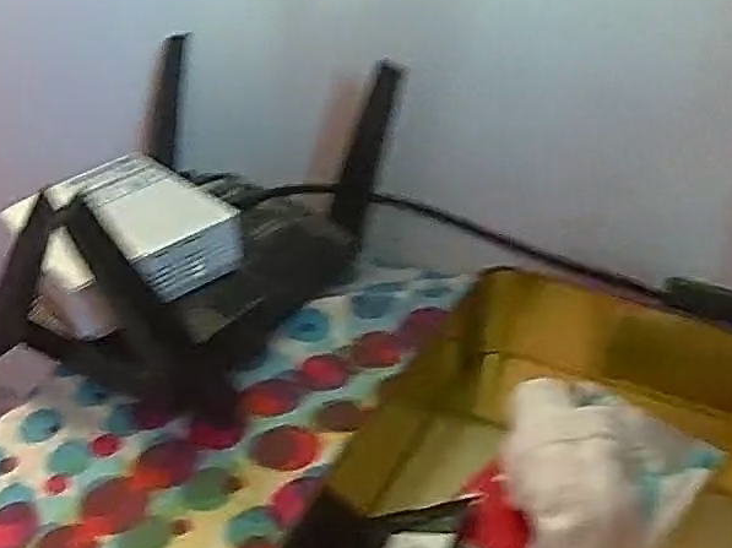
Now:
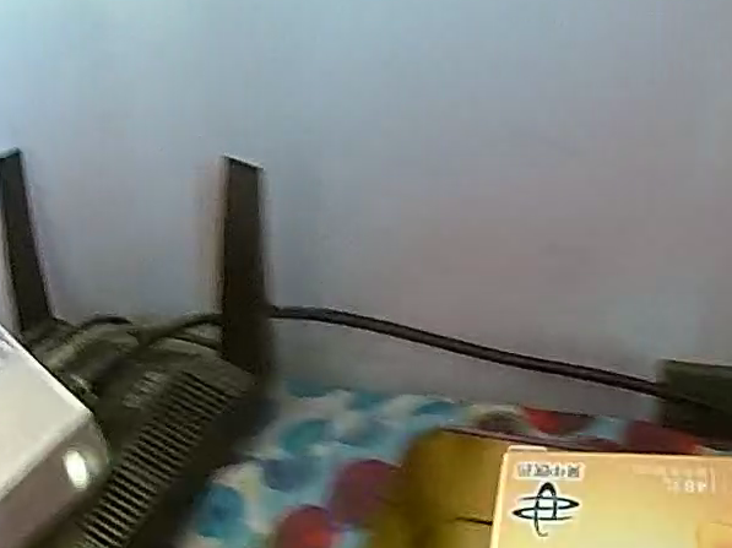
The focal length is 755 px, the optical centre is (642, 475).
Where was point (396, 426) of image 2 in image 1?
[458, 292]
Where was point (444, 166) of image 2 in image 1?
[531, 101]
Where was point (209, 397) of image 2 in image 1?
[316, 244]
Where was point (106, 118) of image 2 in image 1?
[270, 24]
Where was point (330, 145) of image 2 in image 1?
[448, 73]
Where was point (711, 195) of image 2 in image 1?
[722, 148]
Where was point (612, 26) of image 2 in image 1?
[668, 17]
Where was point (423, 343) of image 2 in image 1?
[486, 240]
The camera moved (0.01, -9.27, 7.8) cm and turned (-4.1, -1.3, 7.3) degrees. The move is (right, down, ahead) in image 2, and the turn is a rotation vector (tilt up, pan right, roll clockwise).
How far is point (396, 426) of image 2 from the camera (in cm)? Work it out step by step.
In image 1: (458, 292)
Lens distortion: too large to triangulate
Depth by eye ≈ 30.7 cm
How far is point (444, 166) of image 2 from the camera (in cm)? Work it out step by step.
In image 1: (531, 101)
Lens distortion: too large to triangulate
Depth by eye ≈ 26.2 cm
